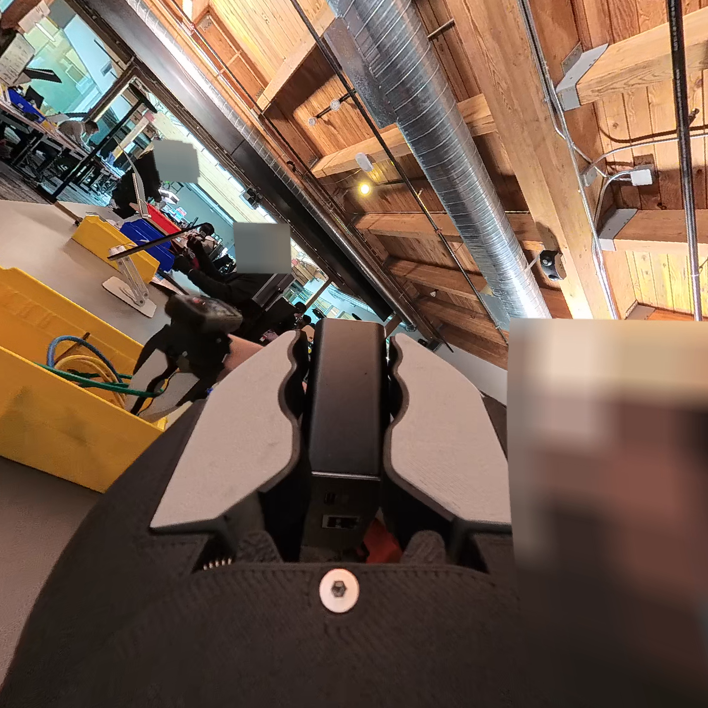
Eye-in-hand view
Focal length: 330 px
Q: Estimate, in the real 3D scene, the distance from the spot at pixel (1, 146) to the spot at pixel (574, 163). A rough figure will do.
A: 5.4 m
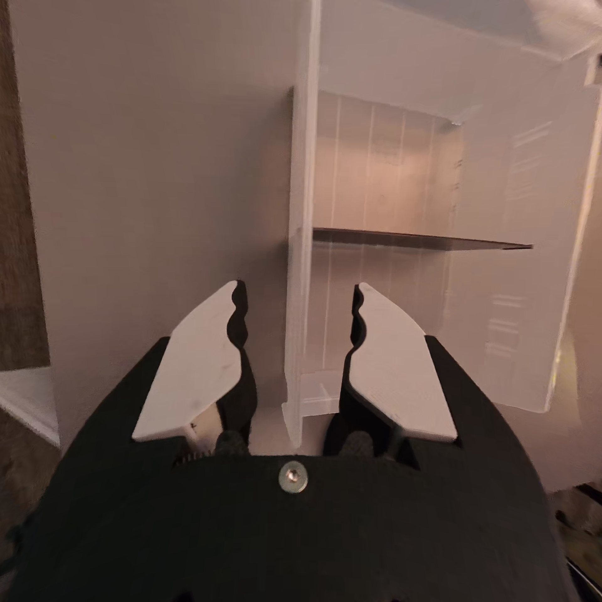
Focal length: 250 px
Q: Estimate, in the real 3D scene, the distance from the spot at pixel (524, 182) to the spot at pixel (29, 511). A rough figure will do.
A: 1.6 m
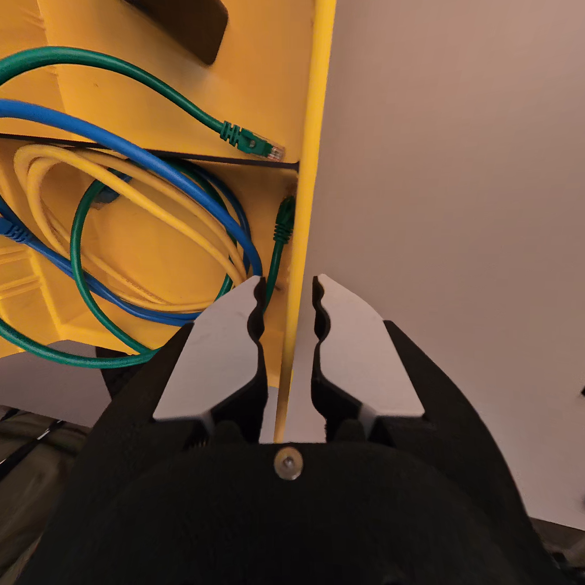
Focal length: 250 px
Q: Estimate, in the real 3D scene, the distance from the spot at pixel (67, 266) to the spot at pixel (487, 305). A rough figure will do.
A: 0.3 m
